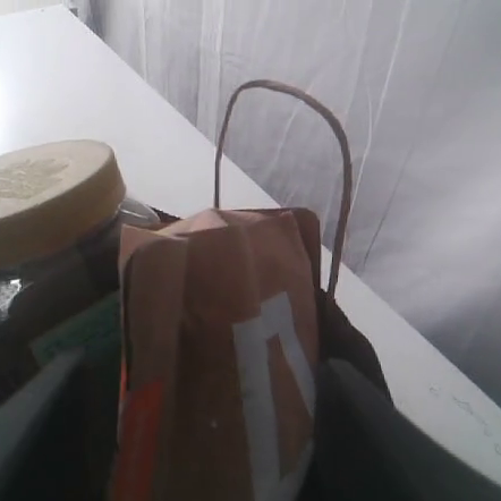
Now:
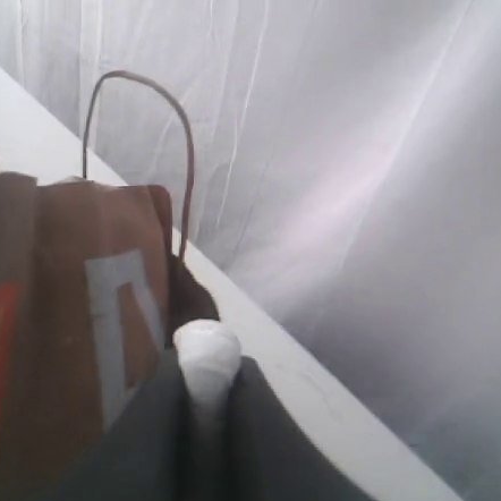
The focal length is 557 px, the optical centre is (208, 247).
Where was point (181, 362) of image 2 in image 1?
moved
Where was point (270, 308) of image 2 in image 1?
[414, 321]
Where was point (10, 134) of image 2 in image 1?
[133, 134]
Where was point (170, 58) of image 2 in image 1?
[297, 45]
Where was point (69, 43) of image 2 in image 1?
[190, 37]
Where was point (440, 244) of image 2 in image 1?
out of view
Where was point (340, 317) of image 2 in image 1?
[499, 335]
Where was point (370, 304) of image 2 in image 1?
out of view
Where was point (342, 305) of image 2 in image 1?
out of view
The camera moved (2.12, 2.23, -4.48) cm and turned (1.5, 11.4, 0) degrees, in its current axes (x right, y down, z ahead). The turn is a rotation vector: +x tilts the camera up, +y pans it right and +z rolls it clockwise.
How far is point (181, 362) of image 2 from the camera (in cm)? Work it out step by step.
In image 1: it moved, so can't triangulate
Estimated depth ≈ 11.0 cm
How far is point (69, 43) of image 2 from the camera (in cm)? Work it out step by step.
In image 1: (190, 37)
Lens distortion: small
Without the rotation = (190, 37) rotated by (-1.5, -11.4, 0) degrees = (78, 48)
Disparity in x = 78 - 69 = 9 px, too small to triangulate
Estimated depth ≈ 95.9 cm
